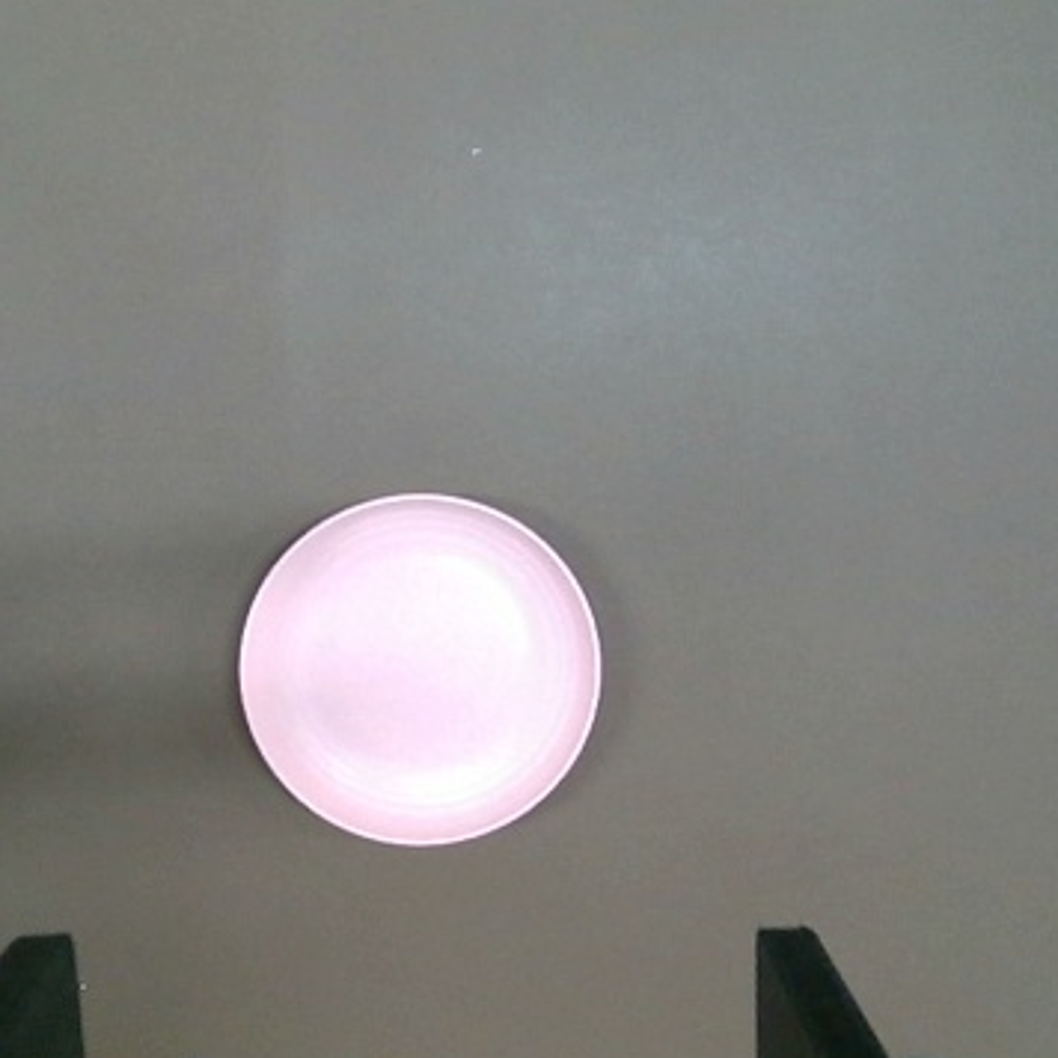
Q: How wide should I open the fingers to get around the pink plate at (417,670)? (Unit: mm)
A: approx. 196 mm
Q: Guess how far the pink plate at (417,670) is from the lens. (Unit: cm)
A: approx. 64.4 cm
